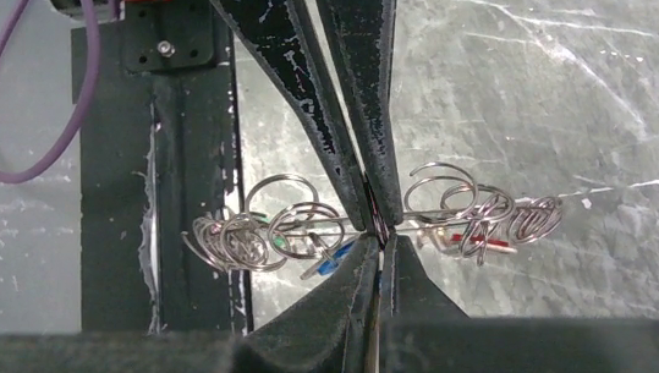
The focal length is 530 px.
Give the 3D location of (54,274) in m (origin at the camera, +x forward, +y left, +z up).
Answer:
(0.418, 0.198, -0.064)

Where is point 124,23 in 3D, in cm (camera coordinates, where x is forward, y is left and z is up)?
(45.1, 16.3, 13.1)

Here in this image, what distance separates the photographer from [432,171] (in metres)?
0.40

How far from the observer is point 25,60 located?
1.510 feet

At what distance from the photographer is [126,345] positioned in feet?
0.12

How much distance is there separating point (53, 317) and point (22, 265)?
0.151 feet

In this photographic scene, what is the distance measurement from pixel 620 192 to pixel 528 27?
150 millimetres

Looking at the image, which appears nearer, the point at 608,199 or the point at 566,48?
the point at 608,199

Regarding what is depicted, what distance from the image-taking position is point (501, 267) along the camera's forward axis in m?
0.37

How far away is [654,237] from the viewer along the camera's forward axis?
1.187 feet

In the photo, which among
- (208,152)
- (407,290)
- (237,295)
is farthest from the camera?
(208,152)

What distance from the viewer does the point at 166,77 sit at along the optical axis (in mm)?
441

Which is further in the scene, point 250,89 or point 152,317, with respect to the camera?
point 250,89

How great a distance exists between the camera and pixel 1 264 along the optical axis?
426 millimetres

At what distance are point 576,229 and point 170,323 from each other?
11.90 inches

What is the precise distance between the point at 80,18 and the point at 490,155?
1.145ft

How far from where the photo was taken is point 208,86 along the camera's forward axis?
43.5cm

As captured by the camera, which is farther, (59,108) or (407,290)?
(59,108)

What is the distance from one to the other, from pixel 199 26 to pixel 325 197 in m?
0.17

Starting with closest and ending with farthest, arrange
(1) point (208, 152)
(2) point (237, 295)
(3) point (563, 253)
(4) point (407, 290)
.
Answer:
(4) point (407, 290) → (3) point (563, 253) → (2) point (237, 295) → (1) point (208, 152)

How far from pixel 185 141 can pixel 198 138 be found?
1.0cm

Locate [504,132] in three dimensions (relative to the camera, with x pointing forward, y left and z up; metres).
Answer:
(0.395, -0.135, 0.042)

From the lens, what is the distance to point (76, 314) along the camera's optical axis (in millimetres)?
409
